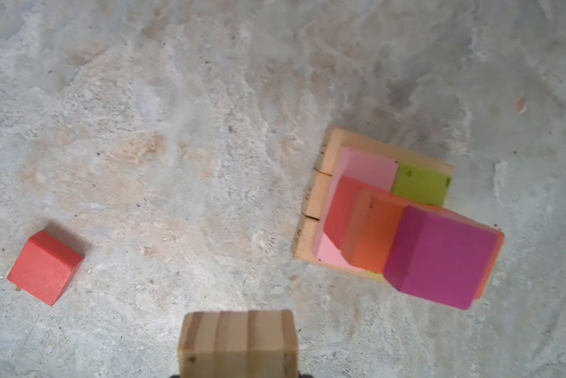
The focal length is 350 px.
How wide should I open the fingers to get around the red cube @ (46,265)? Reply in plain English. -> Around 3 cm across.
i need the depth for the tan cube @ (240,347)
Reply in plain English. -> 8 cm, roughly.
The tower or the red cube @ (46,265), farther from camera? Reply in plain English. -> The red cube is further away.
